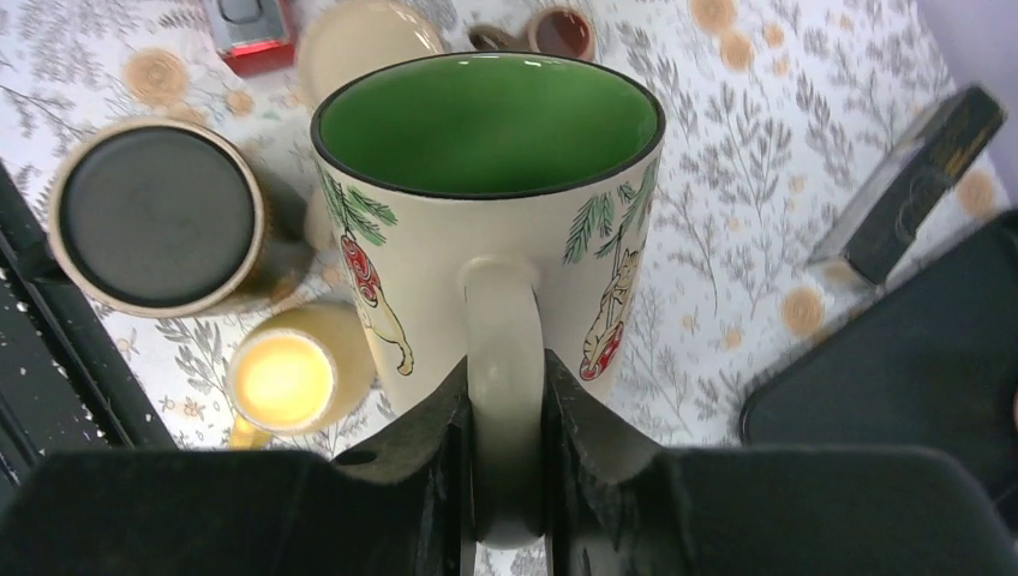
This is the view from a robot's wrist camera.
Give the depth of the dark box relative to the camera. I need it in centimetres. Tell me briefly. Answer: It's roughly 39.2 cm from the lens.
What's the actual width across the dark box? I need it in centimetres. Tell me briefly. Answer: My estimate is 5.4 cm.
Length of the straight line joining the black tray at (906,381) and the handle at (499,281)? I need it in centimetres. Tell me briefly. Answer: 48.7 cm or so.
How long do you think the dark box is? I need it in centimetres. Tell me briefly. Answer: 19.1 cm.
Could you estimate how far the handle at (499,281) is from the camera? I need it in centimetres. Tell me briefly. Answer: Roughly 11.6 cm.
